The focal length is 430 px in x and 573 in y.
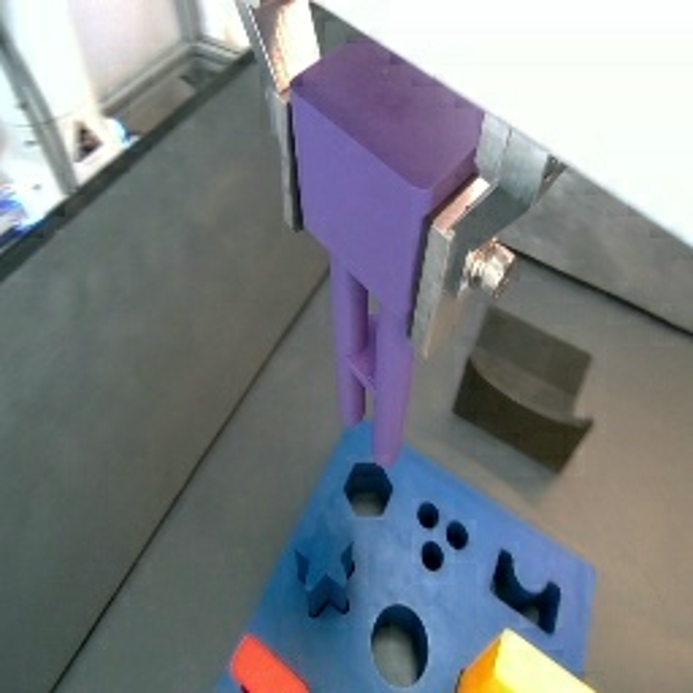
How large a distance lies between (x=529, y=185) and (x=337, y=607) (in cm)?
29.5

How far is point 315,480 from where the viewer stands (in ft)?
1.425

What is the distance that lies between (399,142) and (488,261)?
0.036 m

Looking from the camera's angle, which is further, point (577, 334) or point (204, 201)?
point (577, 334)

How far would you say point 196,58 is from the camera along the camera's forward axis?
36.67 inches

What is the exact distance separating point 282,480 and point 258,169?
0.277 meters

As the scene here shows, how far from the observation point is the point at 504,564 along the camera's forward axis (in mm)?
361

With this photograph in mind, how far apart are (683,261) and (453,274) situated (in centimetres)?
56.1

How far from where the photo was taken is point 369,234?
5.34 inches

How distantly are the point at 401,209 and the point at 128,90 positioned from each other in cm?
90.5

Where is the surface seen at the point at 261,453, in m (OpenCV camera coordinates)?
(-0.082, 0.083, 0.449)

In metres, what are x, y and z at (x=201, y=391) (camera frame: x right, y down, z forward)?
(-0.144, 0.033, 0.446)

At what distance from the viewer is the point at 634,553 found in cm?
39.8

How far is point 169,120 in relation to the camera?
461 millimetres

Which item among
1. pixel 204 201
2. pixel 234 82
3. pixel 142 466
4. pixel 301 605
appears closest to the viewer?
pixel 301 605

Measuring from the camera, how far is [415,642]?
0.354 metres

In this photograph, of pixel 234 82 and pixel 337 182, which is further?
pixel 234 82

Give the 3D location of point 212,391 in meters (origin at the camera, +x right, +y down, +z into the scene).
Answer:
(-0.135, 0.033, 0.454)

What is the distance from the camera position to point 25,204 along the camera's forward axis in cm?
51.9

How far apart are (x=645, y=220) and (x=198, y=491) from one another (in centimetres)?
58.6

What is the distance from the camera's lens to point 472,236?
4.64 inches

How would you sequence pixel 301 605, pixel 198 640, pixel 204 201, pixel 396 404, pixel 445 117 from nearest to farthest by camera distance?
pixel 445 117 < pixel 396 404 < pixel 301 605 < pixel 198 640 < pixel 204 201

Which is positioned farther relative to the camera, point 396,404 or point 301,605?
point 301,605
